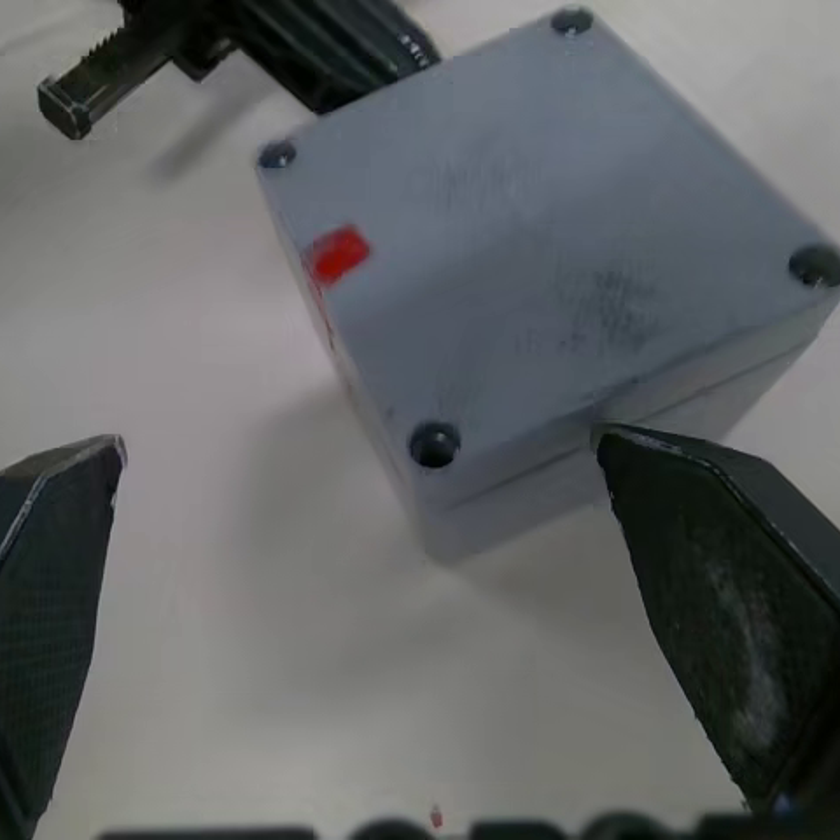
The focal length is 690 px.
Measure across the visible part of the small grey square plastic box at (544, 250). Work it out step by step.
Actual span ≈ 7.3 cm
Opposite edges: (435, 67), (645, 418)
Span in pixels = √((645 - 435)² + (418 - 67)²) = 409 px
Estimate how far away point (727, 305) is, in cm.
9.8
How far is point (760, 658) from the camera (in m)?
0.067
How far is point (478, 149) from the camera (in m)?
0.118
